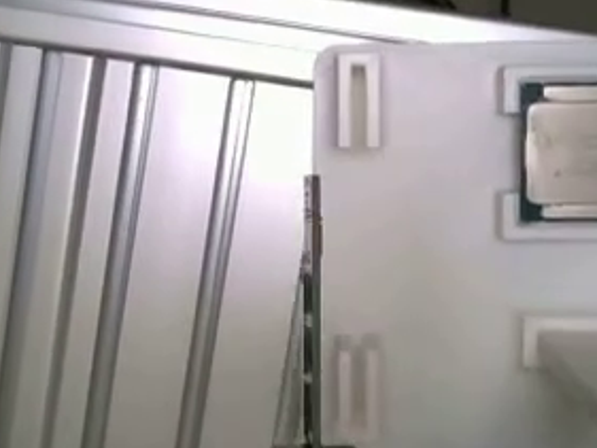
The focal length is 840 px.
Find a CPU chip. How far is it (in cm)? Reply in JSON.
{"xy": [581, 126], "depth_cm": 30.7}
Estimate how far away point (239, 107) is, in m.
0.339
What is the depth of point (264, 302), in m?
0.341
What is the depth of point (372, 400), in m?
0.313
